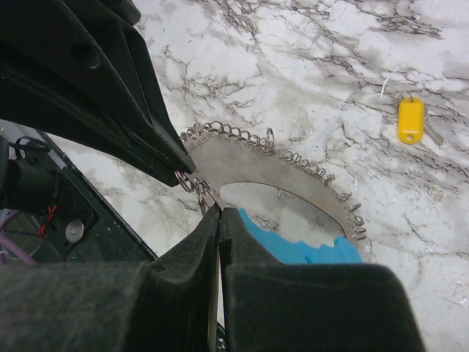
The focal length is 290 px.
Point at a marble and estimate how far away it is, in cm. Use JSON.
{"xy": [318, 71], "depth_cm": 33.2}
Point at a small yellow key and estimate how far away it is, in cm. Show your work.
Location: (411, 125)
Edge pixels: (399, 119), (423, 120)
Apparent size = sqrt((423 - 399)**2 + (120 - 119)**2) = 24 px
True size ~ 2.2 cm
Distance from the camera = focal length * true size / apparent size = 290 * 2.2 / 24 = 26.6 cm
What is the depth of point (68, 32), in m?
0.086
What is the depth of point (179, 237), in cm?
33.4
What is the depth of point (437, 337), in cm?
23.6
